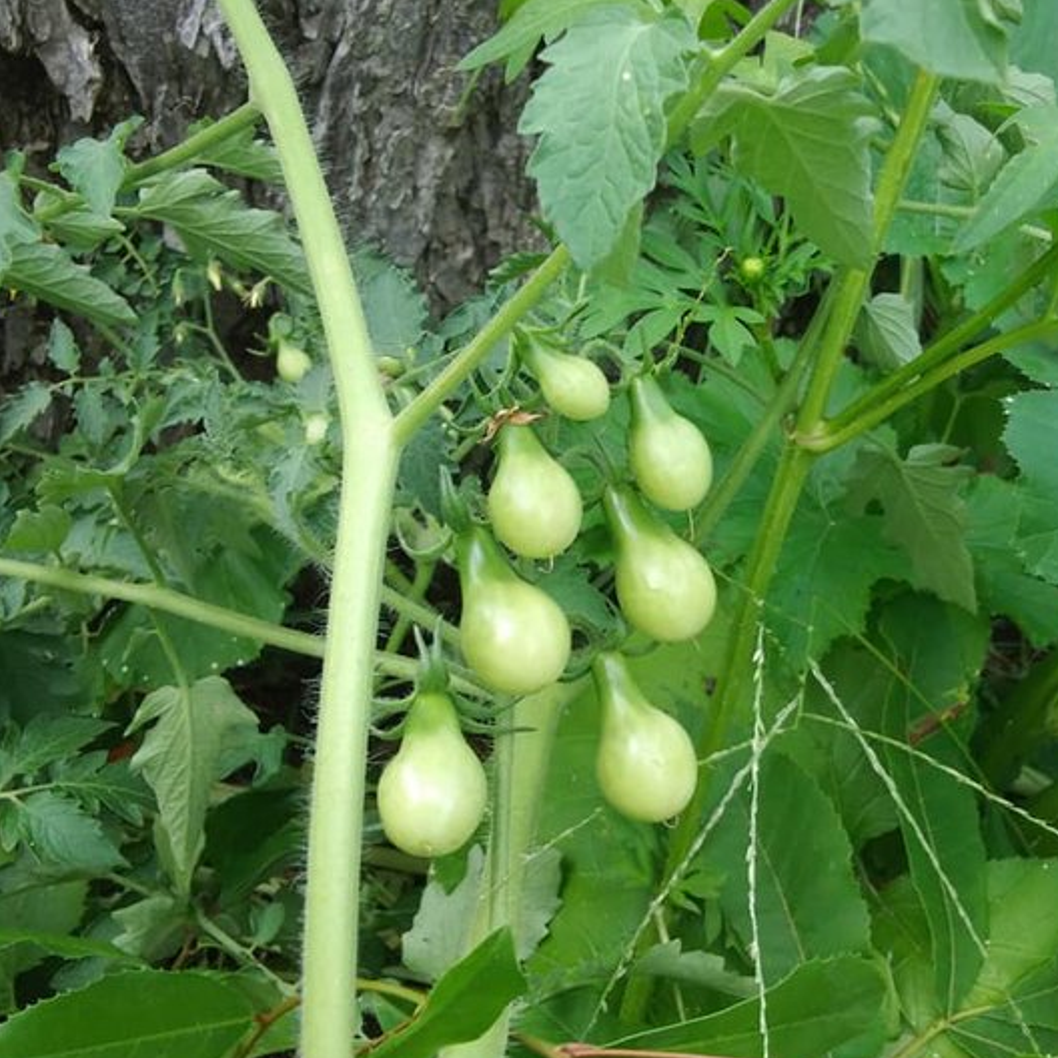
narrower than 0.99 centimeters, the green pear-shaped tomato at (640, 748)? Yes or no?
No.
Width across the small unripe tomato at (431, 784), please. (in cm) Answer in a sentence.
I'd say 2.5 centimeters.
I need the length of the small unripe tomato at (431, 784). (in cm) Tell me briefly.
Best guess, 3.8 centimeters.
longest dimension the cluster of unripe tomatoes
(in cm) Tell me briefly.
Probably 12.4 centimeters.
